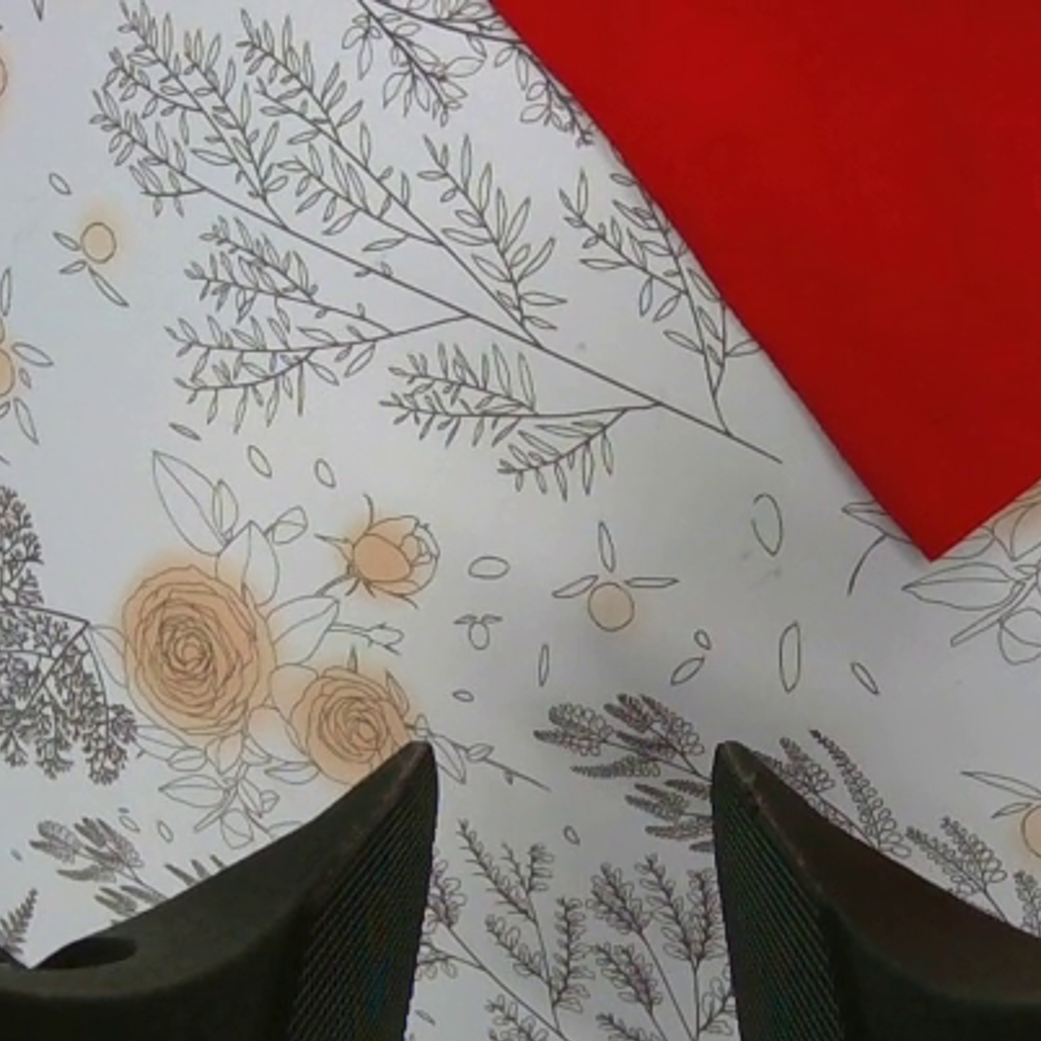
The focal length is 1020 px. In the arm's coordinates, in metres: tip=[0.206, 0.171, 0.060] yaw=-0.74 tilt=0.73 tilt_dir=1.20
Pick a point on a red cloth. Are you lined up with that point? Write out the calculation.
Red cloth: at (985, 218)
Spot straight below the gripper: (654, 684)
Gap right in the image ≈ 0.054 m
Gap up in the image ≈ 0.080 m
Image right, in the arm's axes = (cos(yaw), sin(yaw)) = (cos(-0.74), sin(-0.74)) = (0.738, -0.674)
Image up, in the arm's axes = (-sin(yaw), cos(yaw)) = (0.674, 0.738)
Move = gap right * image right + gap up * image up = 0.054 * (0.738, -0.674) + 0.080 * (0.674, 0.738) = (0.094, 0.023) m
New position = tip + move = (0.206, 0.171) + (0.094, 0.023) = (0.300, 0.194) m
Length of the move = sqrt(0.094^2 + 0.023^2) = 0.097 m
Lined up (within 0.02 m)? 0.097 >= 0.02, so no
